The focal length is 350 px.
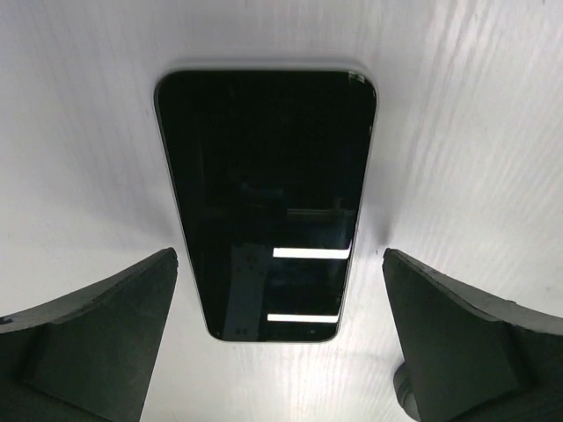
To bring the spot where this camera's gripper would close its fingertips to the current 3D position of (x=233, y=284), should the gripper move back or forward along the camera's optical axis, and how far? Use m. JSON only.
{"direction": "forward", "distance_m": 0.019}

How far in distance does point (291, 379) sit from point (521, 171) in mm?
194

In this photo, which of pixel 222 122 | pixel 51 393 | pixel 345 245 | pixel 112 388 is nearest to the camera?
pixel 51 393

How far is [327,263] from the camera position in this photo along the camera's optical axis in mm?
157

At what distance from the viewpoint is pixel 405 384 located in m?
0.222

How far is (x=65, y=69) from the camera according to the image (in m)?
0.108

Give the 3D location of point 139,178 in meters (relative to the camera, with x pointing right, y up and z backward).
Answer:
(-0.056, 0.015, -0.135)

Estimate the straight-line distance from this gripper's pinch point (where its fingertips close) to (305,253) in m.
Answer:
0.012

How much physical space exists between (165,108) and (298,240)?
2.89 inches

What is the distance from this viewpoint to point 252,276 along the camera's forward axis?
164 millimetres

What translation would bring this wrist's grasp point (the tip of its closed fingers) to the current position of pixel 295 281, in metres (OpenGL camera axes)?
(0.007, -0.014, -0.016)

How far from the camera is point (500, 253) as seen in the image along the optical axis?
15.5cm

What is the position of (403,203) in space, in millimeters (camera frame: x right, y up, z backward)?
(48, 5, -139)

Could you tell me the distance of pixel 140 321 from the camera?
0.113m

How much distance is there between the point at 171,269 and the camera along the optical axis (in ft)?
0.468

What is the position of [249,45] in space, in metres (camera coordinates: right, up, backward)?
(-0.010, 0.051, -0.102)

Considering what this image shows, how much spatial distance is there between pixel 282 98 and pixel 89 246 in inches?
4.60

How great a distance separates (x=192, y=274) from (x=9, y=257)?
9.1 cm

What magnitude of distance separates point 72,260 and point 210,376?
13.1 centimetres

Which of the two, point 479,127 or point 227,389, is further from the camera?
point 227,389

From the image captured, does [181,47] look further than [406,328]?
No

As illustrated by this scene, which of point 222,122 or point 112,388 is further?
point 222,122

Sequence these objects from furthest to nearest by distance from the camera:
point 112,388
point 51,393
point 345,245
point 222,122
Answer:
point 345,245 > point 222,122 > point 112,388 > point 51,393

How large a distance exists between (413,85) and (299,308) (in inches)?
4.66

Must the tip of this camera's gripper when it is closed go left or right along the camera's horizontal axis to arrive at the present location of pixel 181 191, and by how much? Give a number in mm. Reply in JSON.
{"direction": "left", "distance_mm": 38}

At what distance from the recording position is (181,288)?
180 millimetres

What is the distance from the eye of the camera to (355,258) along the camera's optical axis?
6.30 inches
